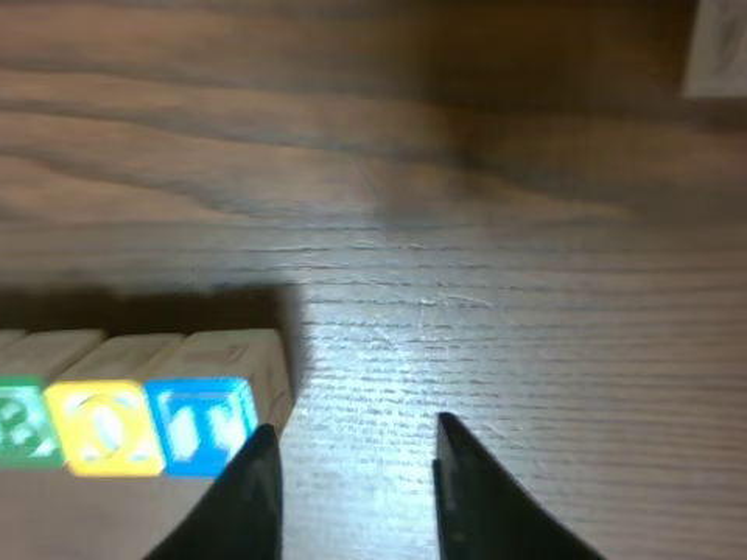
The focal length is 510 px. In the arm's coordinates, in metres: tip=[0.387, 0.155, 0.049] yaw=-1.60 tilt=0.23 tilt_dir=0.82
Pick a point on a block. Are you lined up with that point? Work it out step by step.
Block: pixel (97, 403)
Where the gripper would land: (378, 342)
Error right in the image ≈ -0.073 m
Error up in the image ≈ -0.012 m
Image right, in the arm's axes = (cos(yaw), sin(yaw)) = (cos(-1.60), sin(-1.60)) = (-0.029, -1.000)
Image up, in the arm's axes = (-sin(yaw), cos(yaw)) = (1.000, -0.029)
Move = error right * image right + error up * image up = -0.073 * (-0.029, -1.000) + (-0.012) * (1.000, -0.029) = (-0.010, 0.073) m
Target = tip + move = (0.387, 0.155) + (-0.010, 0.073) = (0.377, 0.228) m
Length of the move = sqrt((-0.010)^2 + 0.073^2) = 0.074 m
Lined up (within 0.02 m)? 0.074 >= 0.02, so no
